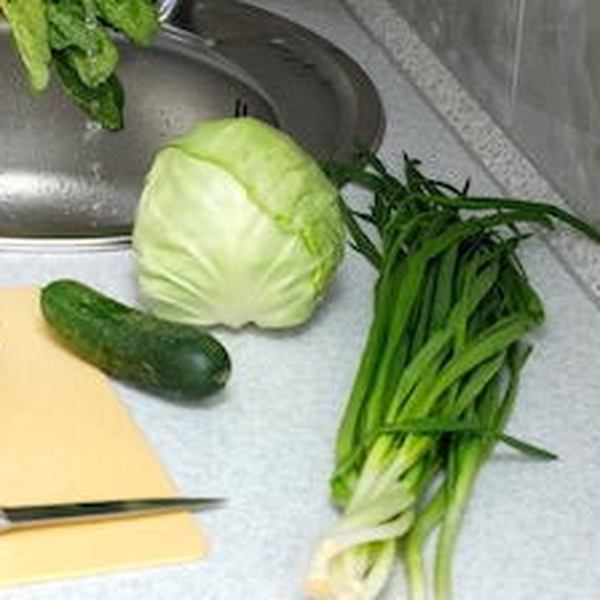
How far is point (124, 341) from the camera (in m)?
1.409
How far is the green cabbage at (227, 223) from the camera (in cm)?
146.6
